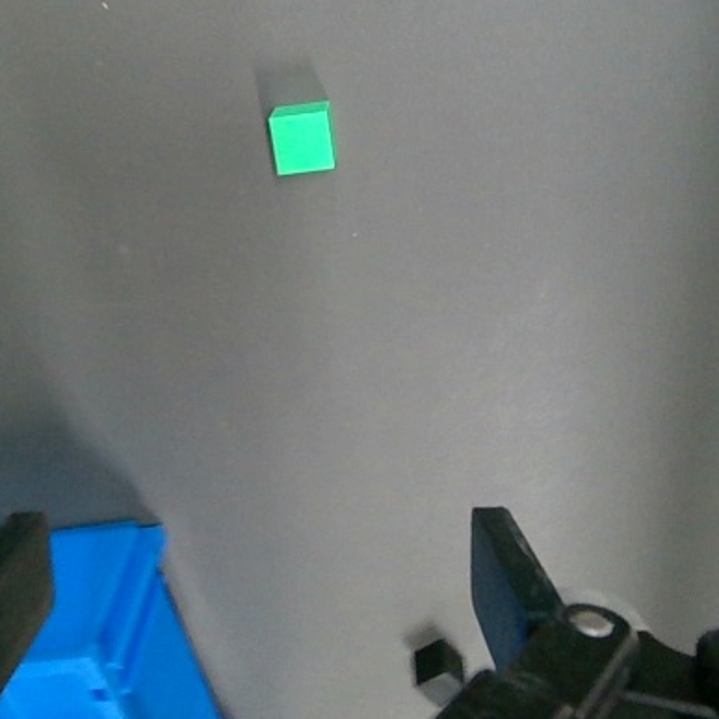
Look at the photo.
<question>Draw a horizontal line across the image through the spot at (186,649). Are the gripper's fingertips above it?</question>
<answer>yep</answer>
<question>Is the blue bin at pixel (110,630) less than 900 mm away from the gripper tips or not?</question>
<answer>yep</answer>
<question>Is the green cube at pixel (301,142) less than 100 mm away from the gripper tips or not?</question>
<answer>nope</answer>
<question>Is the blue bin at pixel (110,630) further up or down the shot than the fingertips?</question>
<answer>down</answer>
